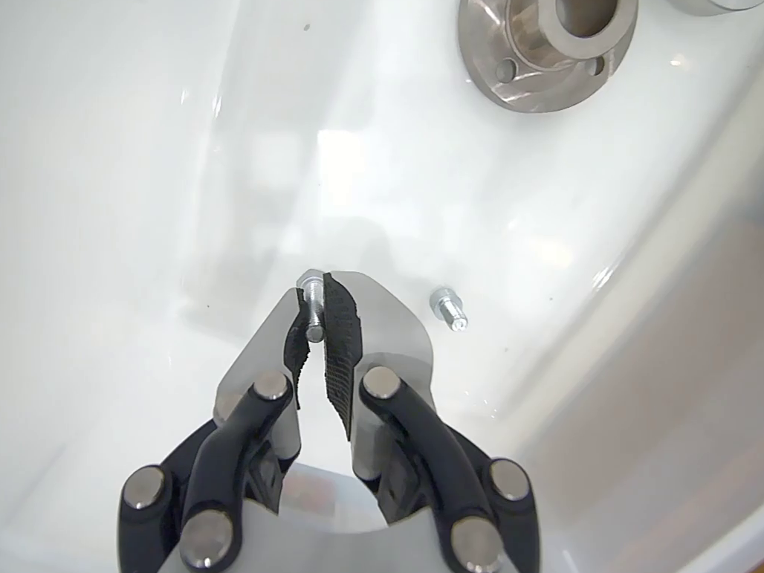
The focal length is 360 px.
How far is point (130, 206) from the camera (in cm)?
13.4
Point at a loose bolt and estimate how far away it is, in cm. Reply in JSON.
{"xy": [447, 308], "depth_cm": 15.0}
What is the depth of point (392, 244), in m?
0.144
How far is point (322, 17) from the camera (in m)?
0.108
